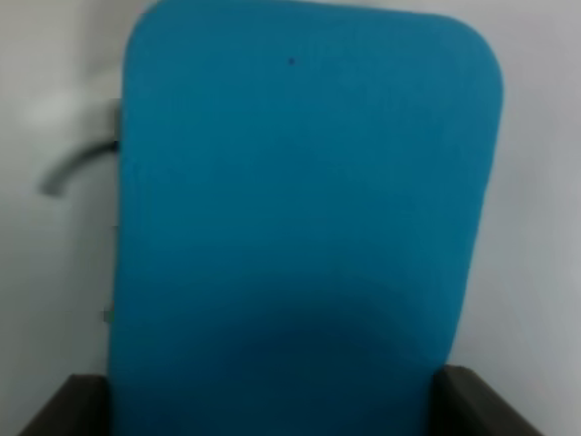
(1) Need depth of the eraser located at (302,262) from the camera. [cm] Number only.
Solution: 11
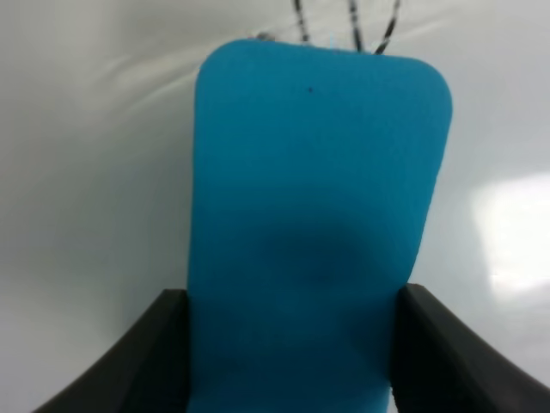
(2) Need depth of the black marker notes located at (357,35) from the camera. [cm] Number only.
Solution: 16
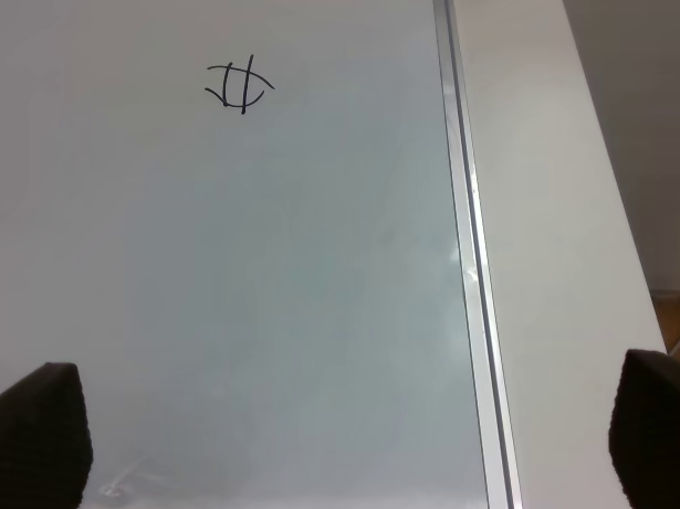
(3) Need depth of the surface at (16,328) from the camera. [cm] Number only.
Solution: 39
